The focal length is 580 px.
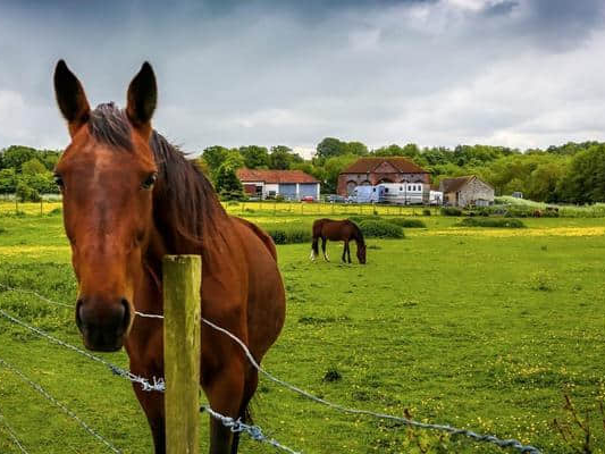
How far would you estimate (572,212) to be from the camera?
51134mm

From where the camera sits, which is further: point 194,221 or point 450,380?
point 450,380

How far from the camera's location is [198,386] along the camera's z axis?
207 centimetres

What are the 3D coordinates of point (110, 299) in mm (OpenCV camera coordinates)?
(-629, 236, 1909)

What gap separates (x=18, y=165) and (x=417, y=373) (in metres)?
82.0

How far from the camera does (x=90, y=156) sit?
2.20 metres

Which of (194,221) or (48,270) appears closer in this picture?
(194,221)

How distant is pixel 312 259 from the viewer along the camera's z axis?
810 inches

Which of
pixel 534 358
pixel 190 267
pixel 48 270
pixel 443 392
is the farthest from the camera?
pixel 48 270

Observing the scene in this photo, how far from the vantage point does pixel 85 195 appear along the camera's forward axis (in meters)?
2.12

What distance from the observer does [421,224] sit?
3710 centimetres

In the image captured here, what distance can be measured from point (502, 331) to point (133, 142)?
9.11 meters

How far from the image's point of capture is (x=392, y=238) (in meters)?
28.8

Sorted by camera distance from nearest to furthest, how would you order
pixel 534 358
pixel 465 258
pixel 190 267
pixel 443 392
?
pixel 190 267 → pixel 443 392 → pixel 534 358 → pixel 465 258

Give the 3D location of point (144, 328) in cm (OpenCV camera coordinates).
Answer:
(-80, 51, 295)

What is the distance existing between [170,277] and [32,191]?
60.7 meters

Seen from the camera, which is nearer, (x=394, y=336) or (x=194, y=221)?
(x=194, y=221)

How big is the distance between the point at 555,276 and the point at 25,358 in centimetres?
1368

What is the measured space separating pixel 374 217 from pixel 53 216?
21.1m

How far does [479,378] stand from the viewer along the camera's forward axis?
752 centimetres

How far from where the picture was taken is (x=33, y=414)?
20.7 feet

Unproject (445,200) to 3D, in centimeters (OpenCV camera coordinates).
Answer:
(1974, -368, 7955)

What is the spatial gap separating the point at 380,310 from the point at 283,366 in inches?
170
